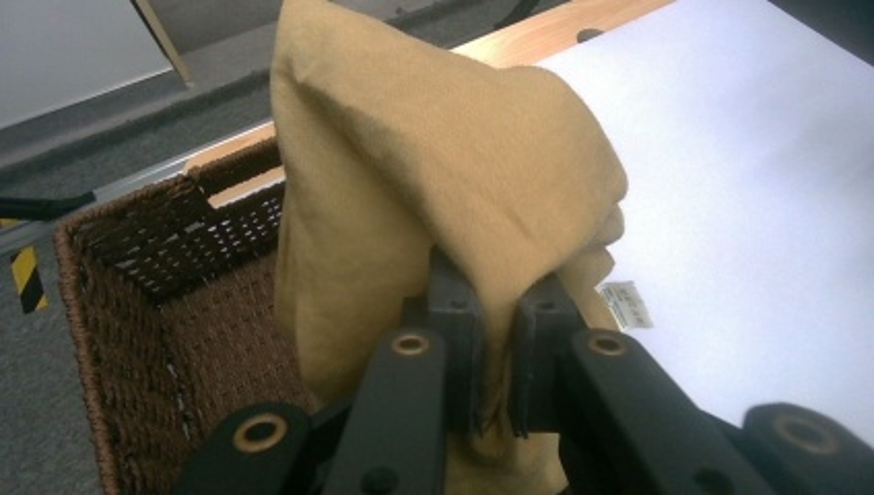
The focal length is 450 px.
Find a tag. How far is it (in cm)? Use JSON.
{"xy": [625, 304], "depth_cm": 40.3}
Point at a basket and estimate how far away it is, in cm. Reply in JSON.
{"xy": [132, 300], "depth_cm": 33.9}
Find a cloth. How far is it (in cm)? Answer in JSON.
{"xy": [433, 163], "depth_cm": 8.8}
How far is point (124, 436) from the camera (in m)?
0.246
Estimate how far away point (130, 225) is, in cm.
31.4
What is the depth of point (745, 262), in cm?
42.8
